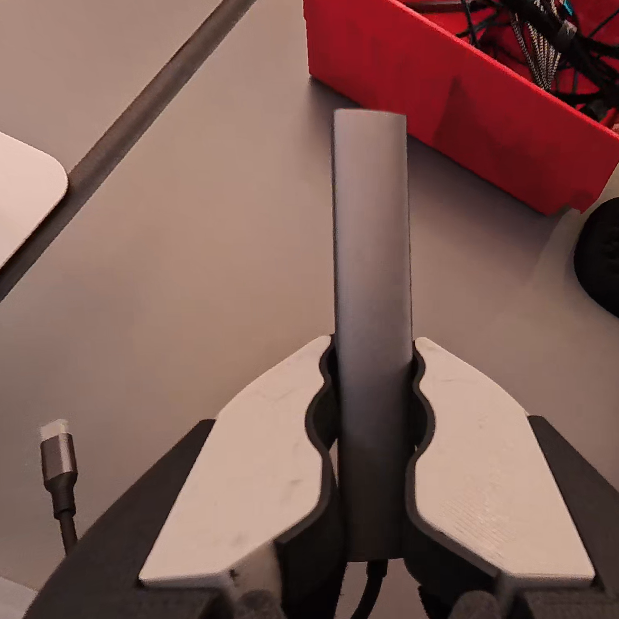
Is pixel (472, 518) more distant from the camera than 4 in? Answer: No.
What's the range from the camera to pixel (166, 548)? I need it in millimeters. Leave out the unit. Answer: 67
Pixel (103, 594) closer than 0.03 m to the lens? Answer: No.
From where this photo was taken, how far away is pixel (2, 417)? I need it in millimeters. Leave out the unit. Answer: 300
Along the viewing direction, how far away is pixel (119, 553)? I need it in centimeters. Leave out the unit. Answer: 6.7
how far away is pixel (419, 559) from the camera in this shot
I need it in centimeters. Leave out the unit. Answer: 6.5
